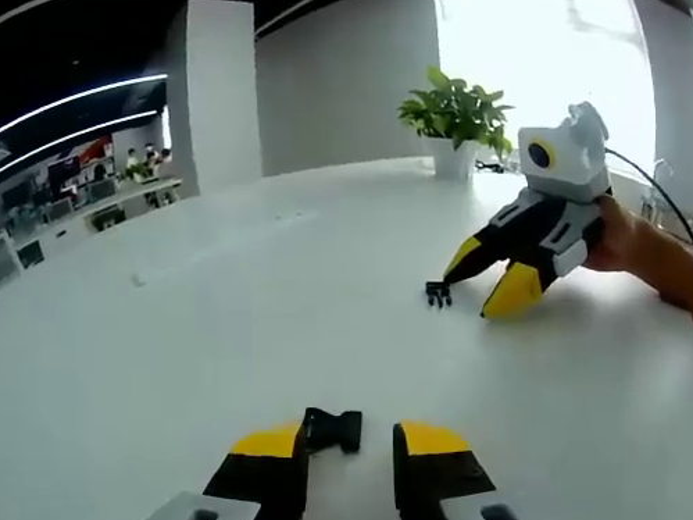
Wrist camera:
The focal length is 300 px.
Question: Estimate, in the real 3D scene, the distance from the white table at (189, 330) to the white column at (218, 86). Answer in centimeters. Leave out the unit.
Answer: 258.7

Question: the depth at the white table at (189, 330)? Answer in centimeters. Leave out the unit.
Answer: 20.9

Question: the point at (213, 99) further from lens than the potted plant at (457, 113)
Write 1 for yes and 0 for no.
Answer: 1

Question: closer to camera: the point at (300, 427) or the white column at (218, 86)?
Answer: point at (300, 427)

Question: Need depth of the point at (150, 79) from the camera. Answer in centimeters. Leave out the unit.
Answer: 321.3

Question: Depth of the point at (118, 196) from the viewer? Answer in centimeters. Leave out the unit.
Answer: 202.2

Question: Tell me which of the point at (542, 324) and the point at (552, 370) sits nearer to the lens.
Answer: point at (552, 370)

